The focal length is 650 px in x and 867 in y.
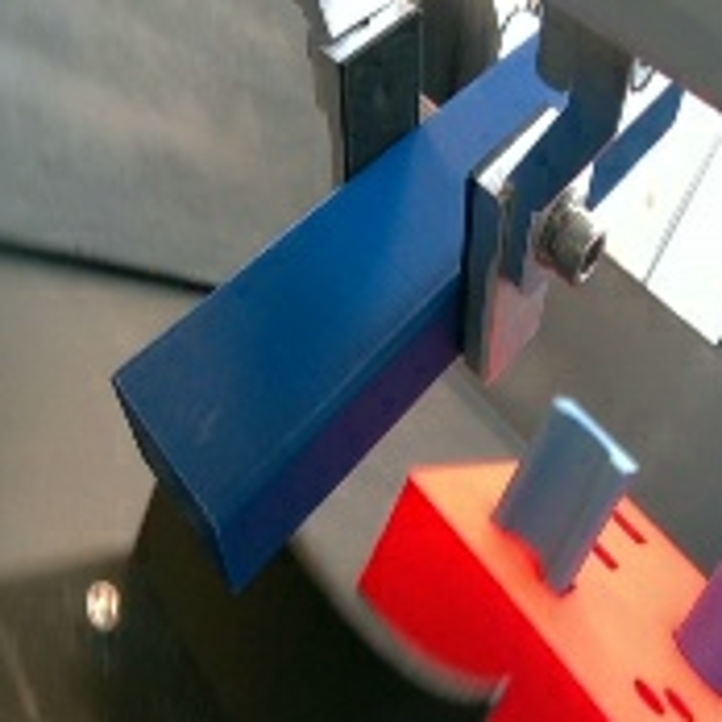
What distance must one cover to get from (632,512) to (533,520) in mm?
173

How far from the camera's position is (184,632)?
0.21 m

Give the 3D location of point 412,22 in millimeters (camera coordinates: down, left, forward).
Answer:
(-53, -11, 137)

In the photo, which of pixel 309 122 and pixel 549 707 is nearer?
pixel 549 707

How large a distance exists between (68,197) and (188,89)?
4.64 inches

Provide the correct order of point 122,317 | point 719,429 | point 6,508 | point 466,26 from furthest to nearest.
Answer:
point 466,26
point 719,429
point 122,317
point 6,508

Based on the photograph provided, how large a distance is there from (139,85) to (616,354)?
0.41m

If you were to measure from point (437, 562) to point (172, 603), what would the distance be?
0.11 m

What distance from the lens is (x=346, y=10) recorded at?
0.13 m

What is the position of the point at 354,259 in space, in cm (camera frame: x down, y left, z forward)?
(-1.4, 0.1, 12.4)

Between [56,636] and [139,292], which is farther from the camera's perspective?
[139,292]

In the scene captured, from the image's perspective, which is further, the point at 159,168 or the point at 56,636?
the point at 159,168

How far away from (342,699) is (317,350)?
9.1 centimetres

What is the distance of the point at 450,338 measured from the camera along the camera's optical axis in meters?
0.13

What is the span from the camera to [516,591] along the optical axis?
25.0cm

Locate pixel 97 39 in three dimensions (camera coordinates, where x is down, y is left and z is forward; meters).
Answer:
(-0.141, 0.153, 0.393)

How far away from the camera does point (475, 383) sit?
2.051 ft

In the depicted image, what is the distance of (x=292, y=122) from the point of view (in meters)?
0.53

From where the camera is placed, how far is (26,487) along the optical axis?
23.1cm

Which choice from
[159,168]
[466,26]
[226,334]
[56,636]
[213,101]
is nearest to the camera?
[226,334]

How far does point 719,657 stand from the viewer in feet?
0.92

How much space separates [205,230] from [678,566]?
1.123 ft

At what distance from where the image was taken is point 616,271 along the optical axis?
0.57 meters
